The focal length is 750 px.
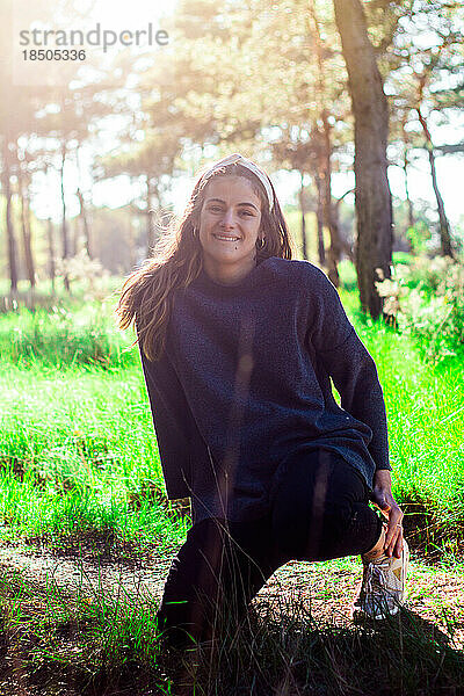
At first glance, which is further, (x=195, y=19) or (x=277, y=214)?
(x=195, y=19)

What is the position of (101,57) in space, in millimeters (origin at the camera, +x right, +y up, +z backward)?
(-3799, 8460, -21844)

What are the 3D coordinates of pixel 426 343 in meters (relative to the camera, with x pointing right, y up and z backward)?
(1.40, 0.03, -5.42)

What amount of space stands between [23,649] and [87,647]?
223 millimetres

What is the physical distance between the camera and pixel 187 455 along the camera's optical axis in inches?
105

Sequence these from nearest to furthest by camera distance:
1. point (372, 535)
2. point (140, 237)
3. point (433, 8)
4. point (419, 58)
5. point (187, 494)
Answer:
point (372, 535)
point (187, 494)
point (433, 8)
point (419, 58)
point (140, 237)

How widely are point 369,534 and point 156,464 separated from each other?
6.17ft

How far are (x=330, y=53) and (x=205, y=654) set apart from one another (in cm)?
1341

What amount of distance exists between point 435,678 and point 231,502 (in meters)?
0.76

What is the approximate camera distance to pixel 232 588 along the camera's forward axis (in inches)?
89.9

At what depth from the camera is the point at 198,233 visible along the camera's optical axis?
2.66m

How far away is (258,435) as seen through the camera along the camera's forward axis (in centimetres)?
233

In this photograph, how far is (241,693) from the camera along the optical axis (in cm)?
201

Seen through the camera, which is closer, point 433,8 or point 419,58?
point 433,8

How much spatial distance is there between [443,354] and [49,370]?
10.0 feet

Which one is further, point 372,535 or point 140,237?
point 140,237

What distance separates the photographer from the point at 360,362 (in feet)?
8.10

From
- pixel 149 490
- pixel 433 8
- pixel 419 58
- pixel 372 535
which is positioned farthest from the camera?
pixel 419 58

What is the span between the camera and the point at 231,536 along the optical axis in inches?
90.0

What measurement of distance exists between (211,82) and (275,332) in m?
16.1

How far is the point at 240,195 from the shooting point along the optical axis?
2.58m

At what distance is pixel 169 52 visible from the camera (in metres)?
19.0

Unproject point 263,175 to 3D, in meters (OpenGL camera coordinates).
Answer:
(0.11, 0.61, -2.65)
